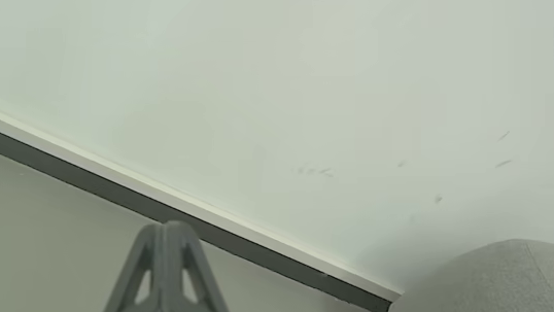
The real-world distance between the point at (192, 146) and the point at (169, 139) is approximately 3 cm.
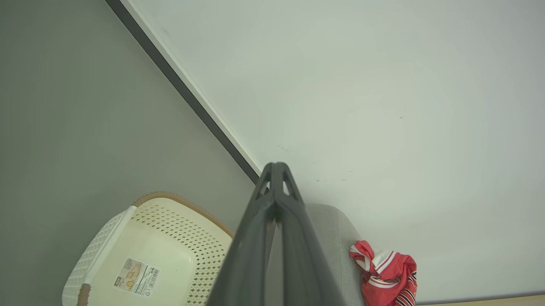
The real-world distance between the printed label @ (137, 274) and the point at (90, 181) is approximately 22 cm.
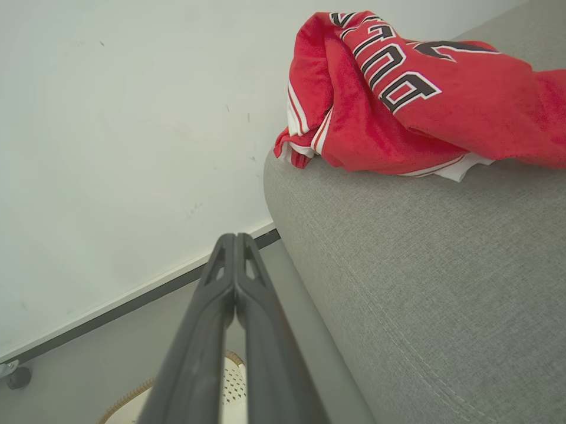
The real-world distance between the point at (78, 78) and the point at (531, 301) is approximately 68 cm.
